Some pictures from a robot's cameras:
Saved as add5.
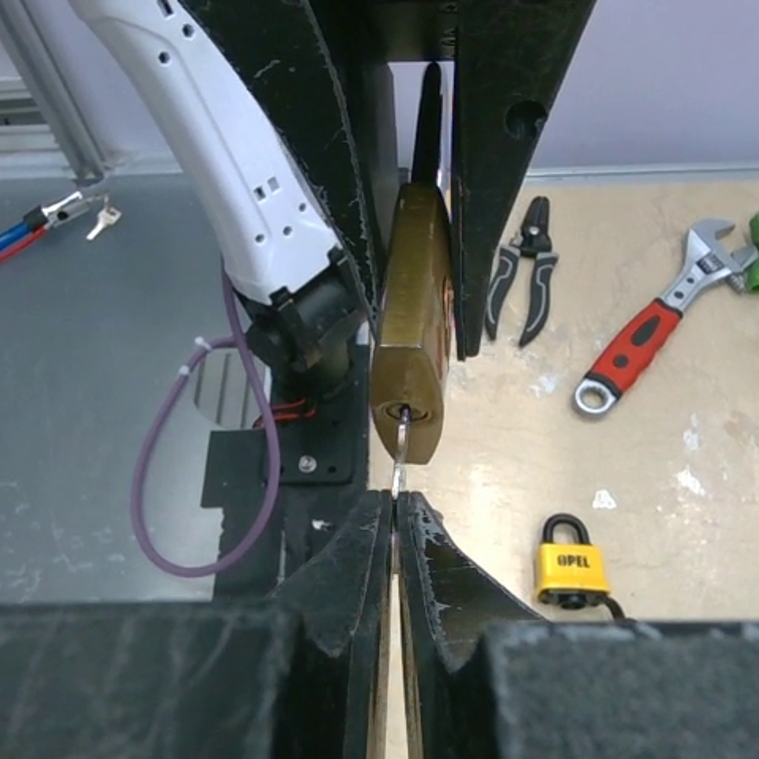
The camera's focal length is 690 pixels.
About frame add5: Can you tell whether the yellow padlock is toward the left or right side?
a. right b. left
a
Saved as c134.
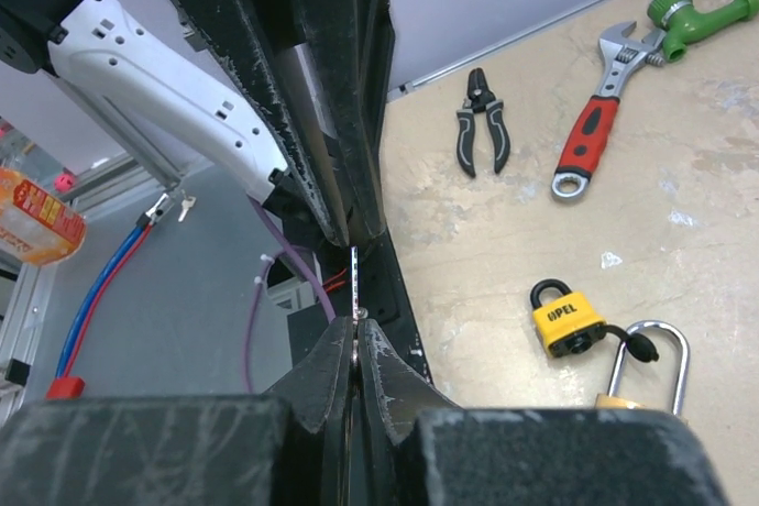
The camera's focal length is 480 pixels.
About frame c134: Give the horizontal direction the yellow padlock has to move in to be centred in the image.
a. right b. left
b
